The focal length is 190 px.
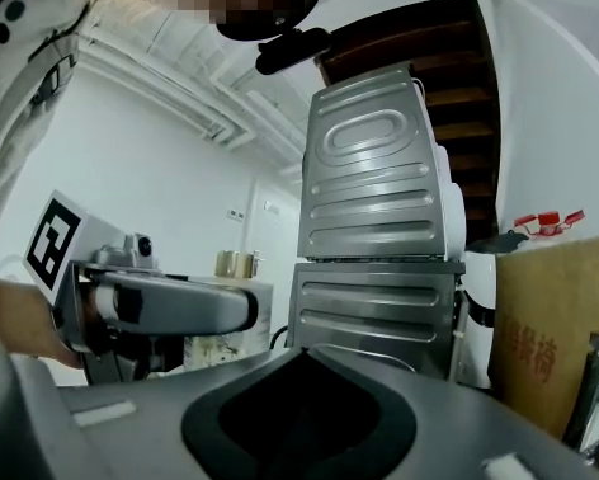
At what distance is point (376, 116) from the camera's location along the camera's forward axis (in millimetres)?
599

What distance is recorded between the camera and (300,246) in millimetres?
656

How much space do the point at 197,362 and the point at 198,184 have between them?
2.06 m

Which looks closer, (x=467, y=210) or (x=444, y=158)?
(x=444, y=158)

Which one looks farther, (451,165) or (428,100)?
(451,165)

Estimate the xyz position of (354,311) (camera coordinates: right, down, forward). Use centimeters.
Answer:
(15.5, 20.1, 50.4)

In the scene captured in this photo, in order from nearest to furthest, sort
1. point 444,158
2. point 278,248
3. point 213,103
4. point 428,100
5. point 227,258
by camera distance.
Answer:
point 227,258 < point 444,158 < point 428,100 < point 213,103 < point 278,248

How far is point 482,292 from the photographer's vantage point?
0.75 meters

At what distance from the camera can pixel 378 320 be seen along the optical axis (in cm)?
46.1

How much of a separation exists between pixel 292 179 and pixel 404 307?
268.5cm

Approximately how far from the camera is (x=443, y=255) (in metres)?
0.41

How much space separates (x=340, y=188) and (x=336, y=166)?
89mm

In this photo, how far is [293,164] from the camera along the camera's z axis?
2585 millimetres

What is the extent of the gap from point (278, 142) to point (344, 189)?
1.86 metres

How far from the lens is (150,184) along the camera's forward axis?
56.79 inches

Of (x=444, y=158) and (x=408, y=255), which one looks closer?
(x=408, y=255)

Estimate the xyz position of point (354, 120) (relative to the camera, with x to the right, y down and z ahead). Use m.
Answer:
(0.200, -0.451, 0.647)

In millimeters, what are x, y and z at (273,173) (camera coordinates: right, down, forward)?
(-370, -948, 2672)

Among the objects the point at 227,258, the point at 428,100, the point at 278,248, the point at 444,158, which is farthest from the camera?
the point at 278,248

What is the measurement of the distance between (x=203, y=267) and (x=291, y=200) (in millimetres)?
1661

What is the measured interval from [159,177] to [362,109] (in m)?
1.73

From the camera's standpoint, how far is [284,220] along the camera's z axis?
2802mm

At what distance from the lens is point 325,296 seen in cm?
56.5
